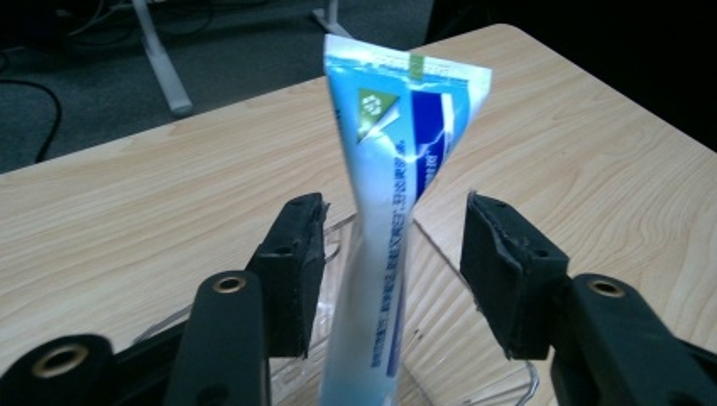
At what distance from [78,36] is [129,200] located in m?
1.63

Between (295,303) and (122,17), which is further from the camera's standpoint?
(122,17)

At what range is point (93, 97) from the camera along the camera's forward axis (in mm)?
1254

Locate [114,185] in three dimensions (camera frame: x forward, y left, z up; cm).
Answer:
(28.4, 19.0, 1.4)

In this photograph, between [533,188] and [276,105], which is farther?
[276,105]

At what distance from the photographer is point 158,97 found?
1.29 meters

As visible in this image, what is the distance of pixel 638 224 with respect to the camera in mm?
316

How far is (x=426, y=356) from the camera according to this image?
208mm

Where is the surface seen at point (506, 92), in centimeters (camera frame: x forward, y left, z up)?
(41.2, -16.6, 12.5)

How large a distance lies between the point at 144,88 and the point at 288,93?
1203 millimetres

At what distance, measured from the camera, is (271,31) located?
1625 mm

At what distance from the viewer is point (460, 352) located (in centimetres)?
19.5

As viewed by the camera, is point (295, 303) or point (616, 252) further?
point (616, 252)

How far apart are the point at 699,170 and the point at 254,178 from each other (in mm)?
436

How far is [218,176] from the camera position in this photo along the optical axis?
29.9 cm

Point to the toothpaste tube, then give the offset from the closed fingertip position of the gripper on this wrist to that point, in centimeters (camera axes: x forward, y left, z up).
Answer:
(398, 210), offset (-2.4, 0.0, 0.6)

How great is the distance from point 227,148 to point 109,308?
0.15 meters

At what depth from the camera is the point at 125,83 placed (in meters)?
1.31
